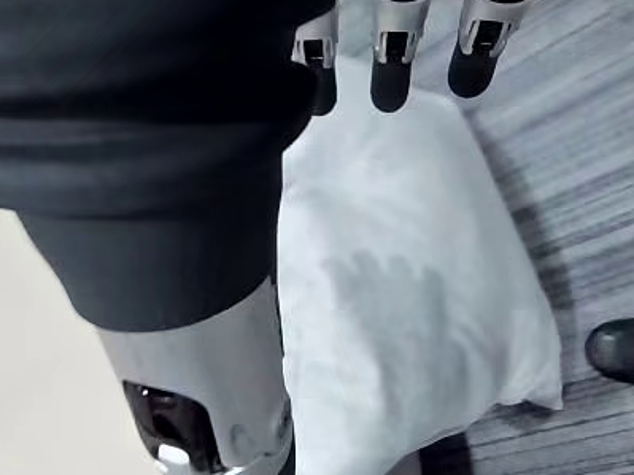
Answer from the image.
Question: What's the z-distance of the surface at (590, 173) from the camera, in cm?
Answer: roughly 55.4 centimeters

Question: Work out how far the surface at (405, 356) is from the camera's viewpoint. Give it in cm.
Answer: roughly 33.6 centimeters

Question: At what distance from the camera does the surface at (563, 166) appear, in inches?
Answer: roughly 22.4 inches

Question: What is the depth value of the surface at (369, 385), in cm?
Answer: roughly 31.2 centimeters

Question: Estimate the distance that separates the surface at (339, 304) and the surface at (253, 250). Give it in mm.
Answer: roughly 268 millimeters

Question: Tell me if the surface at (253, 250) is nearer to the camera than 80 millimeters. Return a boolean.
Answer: true

